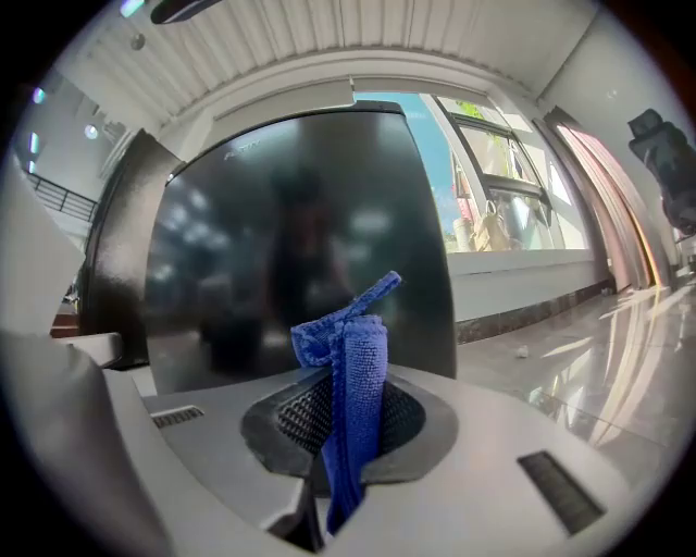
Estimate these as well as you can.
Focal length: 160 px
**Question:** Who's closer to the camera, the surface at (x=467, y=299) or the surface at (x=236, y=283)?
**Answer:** the surface at (x=236, y=283)

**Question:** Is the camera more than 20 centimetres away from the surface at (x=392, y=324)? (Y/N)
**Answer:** N

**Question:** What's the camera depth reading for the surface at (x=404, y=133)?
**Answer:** 13.9 centimetres

